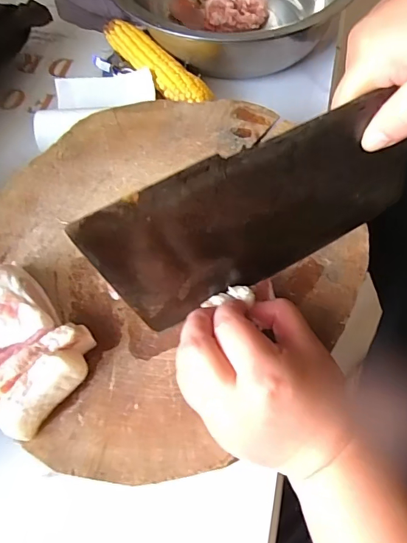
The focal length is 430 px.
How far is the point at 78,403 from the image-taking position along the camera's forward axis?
30.3cm

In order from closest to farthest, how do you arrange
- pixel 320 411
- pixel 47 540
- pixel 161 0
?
pixel 320 411 → pixel 47 540 → pixel 161 0

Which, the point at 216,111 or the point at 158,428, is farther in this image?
the point at 216,111

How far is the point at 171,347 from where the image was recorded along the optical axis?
12.20 inches

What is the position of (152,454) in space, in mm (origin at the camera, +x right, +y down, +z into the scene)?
(-29, 112, 285)

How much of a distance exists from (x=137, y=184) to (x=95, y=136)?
67 millimetres

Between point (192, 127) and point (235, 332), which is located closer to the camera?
point (235, 332)

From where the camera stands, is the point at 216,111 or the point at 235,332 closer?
the point at 235,332

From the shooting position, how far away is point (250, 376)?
22.3 cm

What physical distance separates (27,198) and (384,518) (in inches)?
13.50

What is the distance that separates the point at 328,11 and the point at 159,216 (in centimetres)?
35.1

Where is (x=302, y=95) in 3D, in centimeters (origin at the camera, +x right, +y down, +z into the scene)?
(12.5, -22.1, 50.0)

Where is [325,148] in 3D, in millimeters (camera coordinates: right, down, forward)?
(66, -67, 214)

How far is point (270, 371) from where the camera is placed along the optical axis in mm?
222

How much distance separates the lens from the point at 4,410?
289 mm

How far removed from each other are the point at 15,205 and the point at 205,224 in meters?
0.216

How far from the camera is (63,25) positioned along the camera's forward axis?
0.594 metres

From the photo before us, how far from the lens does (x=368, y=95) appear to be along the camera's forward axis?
201 mm

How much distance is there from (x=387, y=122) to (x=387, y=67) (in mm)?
27

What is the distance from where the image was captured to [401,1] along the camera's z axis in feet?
0.607

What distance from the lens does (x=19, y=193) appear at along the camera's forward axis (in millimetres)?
379

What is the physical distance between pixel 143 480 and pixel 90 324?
110mm

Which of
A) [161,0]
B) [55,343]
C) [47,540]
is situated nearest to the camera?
[55,343]
